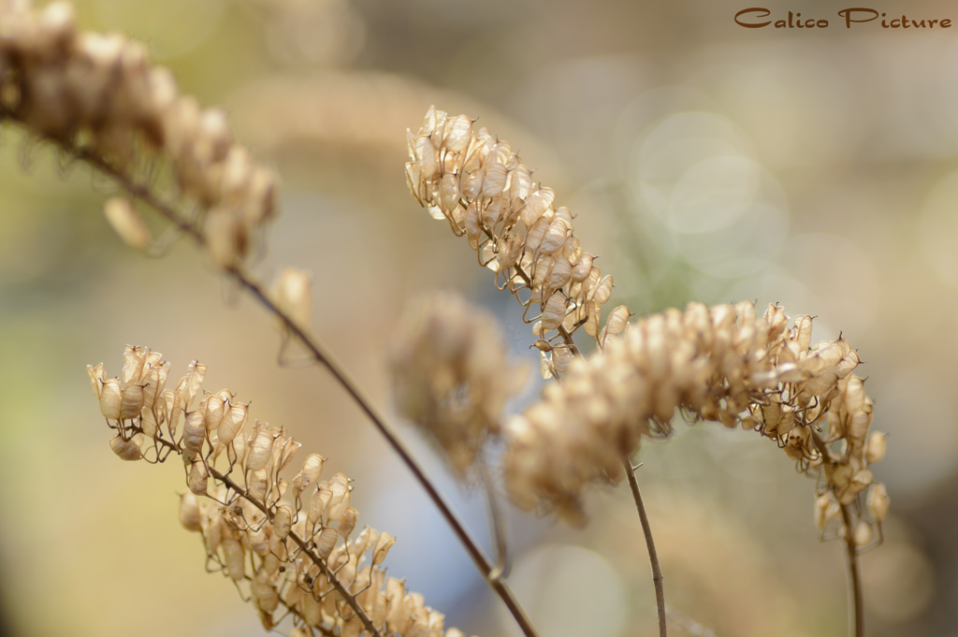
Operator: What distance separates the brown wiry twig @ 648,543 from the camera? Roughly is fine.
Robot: About 0.09 m.
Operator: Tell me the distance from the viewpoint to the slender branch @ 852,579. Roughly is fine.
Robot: The slender branch @ 852,579 sits about 0.11 m away.
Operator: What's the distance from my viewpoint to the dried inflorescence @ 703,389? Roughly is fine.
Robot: I'd say 0.08 m.
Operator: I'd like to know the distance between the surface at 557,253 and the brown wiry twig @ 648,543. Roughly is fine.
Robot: Close to 0.04 m.
